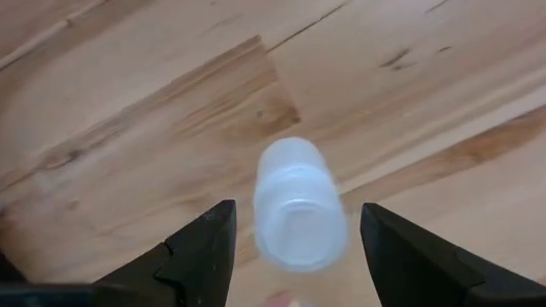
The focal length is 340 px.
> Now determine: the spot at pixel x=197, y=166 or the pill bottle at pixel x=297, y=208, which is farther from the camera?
spot at pixel x=197, y=166
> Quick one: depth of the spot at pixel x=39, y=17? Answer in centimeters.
14
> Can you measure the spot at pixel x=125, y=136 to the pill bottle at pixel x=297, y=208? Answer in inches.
4
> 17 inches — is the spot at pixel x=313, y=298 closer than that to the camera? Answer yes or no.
yes
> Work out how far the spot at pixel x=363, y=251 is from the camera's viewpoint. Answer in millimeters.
188
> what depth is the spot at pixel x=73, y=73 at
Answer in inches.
6
